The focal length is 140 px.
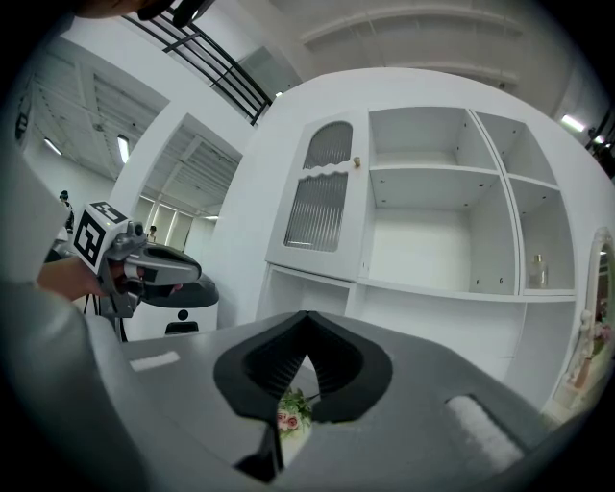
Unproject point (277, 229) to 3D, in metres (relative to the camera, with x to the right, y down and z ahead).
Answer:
(-0.101, -0.053, 0.464)

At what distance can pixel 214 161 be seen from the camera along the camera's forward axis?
5.175 feet

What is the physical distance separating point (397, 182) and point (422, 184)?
7.0 cm

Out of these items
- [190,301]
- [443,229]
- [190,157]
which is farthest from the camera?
[190,157]

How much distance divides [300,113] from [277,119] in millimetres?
316

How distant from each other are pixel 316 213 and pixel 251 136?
4.957 ft

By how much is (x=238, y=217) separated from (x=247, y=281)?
19.03 inches

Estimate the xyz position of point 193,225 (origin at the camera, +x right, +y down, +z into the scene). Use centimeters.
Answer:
(-377.6, -66.1, 403.8)

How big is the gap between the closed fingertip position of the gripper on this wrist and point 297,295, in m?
0.507

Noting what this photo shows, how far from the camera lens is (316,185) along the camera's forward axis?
433mm

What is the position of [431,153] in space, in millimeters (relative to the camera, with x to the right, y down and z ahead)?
(501, -374, 423)

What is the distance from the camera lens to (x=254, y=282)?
0.775 metres

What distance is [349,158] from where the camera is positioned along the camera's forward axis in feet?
1.267

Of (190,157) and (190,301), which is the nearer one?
(190,301)

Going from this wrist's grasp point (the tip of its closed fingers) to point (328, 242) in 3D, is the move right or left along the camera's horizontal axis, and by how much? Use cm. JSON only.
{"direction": "right", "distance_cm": 5.8}

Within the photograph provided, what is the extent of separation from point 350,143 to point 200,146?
1869 millimetres

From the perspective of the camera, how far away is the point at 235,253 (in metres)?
0.920

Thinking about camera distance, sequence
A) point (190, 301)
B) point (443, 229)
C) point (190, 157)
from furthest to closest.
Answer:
point (190, 157) > point (190, 301) > point (443, 229)

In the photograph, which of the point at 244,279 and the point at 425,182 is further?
the point at 244,279

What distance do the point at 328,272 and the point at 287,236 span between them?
172 millimetres

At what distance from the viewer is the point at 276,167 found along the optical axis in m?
0.910

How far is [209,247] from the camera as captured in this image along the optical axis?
1151 mm

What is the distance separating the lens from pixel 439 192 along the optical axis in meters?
0.320

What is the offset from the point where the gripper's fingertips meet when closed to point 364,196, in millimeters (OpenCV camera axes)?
(147, -175, 232)

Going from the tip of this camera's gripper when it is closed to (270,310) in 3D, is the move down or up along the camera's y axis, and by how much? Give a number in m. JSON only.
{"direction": "down", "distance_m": 0.169}

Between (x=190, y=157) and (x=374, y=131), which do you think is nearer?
(x=374, y=131)

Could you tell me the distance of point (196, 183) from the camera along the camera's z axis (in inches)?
84.36
